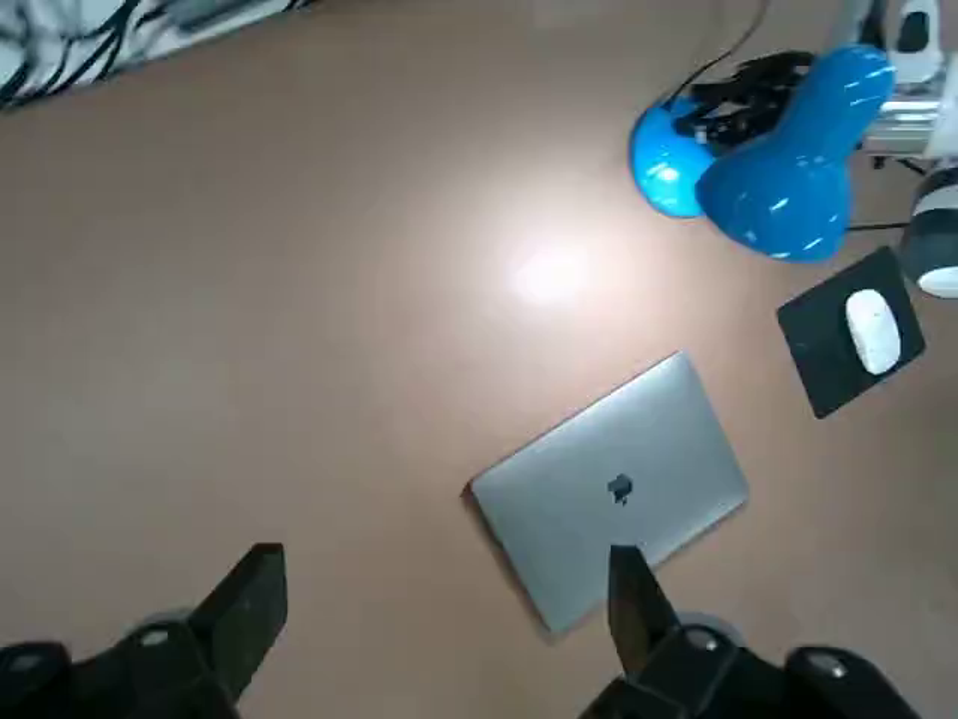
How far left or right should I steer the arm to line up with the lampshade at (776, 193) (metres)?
0.208 to the right

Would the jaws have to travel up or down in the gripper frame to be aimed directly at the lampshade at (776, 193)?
up

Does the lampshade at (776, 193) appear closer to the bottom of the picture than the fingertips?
no

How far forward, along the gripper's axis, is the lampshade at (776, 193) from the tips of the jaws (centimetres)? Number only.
26.7

